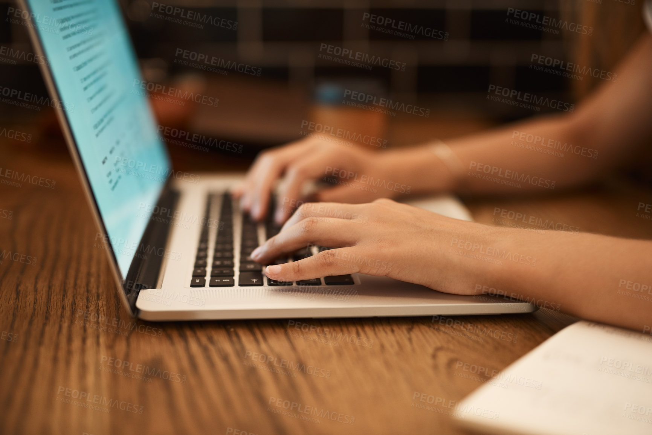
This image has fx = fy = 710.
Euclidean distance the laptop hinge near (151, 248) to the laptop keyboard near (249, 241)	2.7 inches.
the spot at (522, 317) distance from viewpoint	16.3 inches.
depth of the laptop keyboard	19.7 inches.
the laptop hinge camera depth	18.4 inches.
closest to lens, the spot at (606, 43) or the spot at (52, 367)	The spot at (52, 367).
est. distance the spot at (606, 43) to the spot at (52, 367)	24.3 inches.
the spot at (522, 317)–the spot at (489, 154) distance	10.4 inches.
